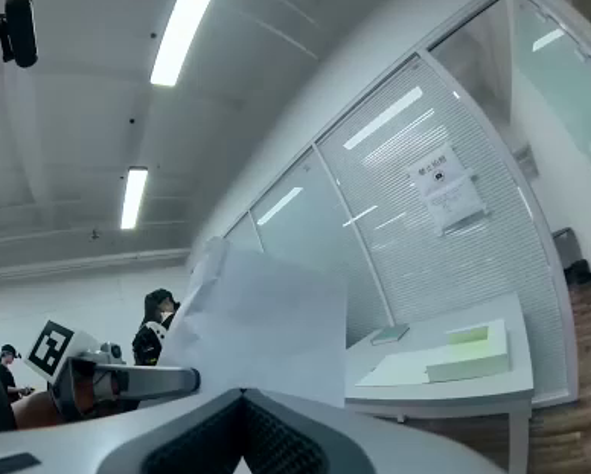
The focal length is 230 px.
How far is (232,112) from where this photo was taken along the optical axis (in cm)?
297.2

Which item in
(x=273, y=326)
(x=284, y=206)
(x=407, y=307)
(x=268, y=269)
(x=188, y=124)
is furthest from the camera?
(x=188, y=124)

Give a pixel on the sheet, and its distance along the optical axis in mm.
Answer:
(259, 316), 254 mm

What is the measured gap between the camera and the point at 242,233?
2.957 metres

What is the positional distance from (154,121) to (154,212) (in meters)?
1.929

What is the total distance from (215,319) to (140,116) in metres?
3.264

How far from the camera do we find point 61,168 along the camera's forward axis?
7.327 ft

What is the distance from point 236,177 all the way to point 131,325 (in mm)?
2999

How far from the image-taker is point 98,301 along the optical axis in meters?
2.885

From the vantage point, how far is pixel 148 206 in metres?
3.698

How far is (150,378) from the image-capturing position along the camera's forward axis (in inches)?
6.38

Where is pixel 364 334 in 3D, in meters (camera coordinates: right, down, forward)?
(0.601, 0.785, 1.807)

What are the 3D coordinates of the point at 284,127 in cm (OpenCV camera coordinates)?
(-9.0, -114.8, 237.3)

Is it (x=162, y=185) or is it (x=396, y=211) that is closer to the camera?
(x=396, y=211)

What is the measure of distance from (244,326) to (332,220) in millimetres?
1856

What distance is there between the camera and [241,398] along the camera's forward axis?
8.8cm

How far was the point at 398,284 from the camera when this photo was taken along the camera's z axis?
64.90 inches

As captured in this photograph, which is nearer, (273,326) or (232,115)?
(273,326)
